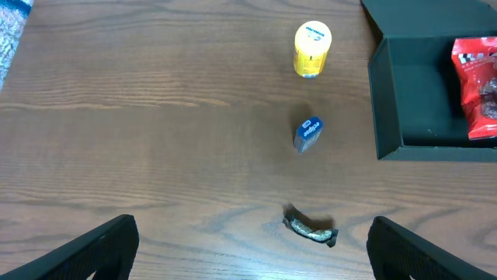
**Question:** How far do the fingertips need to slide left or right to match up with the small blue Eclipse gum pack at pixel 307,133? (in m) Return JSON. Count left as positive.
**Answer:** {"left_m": -0.082}

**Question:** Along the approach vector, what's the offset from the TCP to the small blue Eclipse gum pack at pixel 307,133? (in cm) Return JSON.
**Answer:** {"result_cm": 25.7}

